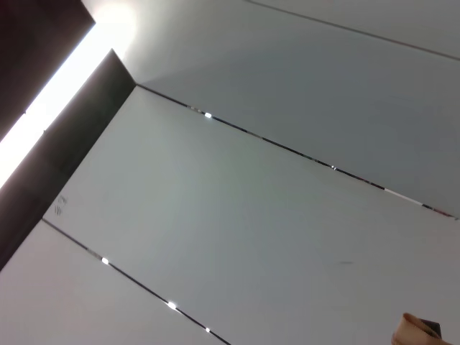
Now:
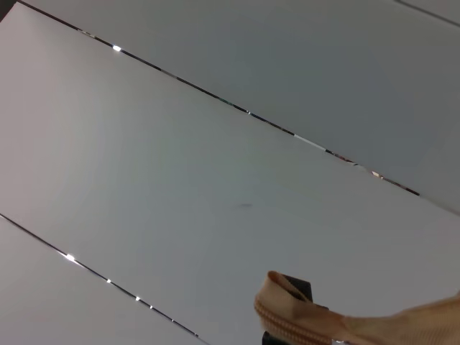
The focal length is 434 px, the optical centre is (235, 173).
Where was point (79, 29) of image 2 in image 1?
[188, 105]
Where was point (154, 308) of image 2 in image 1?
out of view
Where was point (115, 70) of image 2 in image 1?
[218, 139]
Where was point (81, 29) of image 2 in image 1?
[190, 106]
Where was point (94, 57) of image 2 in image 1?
[200, 128]
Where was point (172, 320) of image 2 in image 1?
out of view
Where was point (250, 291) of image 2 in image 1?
out of view
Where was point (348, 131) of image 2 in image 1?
[449, 187]
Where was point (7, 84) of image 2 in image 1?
[128, 155]
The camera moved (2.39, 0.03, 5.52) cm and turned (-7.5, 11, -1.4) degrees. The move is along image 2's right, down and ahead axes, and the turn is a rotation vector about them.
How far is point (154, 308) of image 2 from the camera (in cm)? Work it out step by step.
Match in image 1: out of view, so can't triangulate
Depth by eye: about 76.8 cm
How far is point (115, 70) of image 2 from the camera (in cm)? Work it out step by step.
Match in image 1: (218, 139)
Lens distortion: small
Without the rotation = (218, 139) rotated by (7.5, -11, 1.4) degrees = (133, 78)
Shift in x = 133 - 115 = 18 px
Pixels from centre = 133 - 235 = -102 px
Depth = (focal length * move right - pixels from centre * move ahead) / shift = (434 * 2.39 - (-102) * 5.52) / 18 = (1037.26 - (-563.04)) / 18 = 1600.3 / 18 = 88.9 cm
